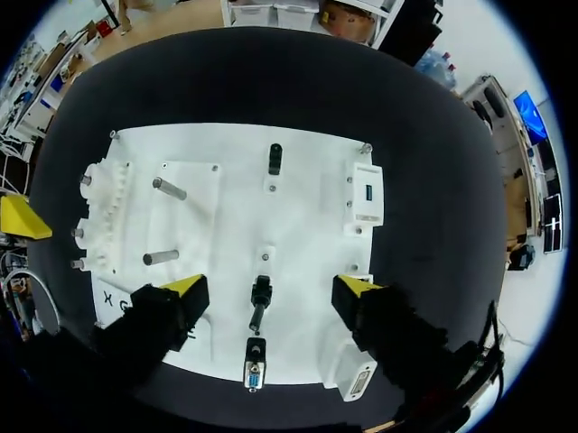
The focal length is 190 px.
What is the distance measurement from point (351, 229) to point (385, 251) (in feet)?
0.155

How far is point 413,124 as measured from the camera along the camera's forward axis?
182mm

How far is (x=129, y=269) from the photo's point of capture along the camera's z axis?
139mm

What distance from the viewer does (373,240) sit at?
0.528ft

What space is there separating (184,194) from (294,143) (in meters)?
0.104

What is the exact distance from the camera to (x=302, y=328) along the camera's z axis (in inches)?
5.61

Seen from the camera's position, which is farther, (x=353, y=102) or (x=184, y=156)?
(x=353, y=102)

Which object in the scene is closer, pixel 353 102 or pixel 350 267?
pixel 350 267

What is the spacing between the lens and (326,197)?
158mm

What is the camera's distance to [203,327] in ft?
0.449

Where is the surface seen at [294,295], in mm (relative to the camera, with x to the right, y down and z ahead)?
(13, 69, 146)

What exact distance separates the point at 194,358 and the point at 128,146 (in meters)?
0.232

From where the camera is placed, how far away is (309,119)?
17.2 centimetres

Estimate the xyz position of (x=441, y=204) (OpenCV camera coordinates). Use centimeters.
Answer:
(19.8, -0.9, 17.1)

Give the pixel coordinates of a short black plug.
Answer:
(259,300)

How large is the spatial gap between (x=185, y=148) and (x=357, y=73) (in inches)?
8.99

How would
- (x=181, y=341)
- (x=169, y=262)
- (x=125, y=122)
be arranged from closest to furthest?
(x=181, y=341) < (x=169, y=262) < (x=125, y=122)

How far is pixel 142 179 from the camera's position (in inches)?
5.92
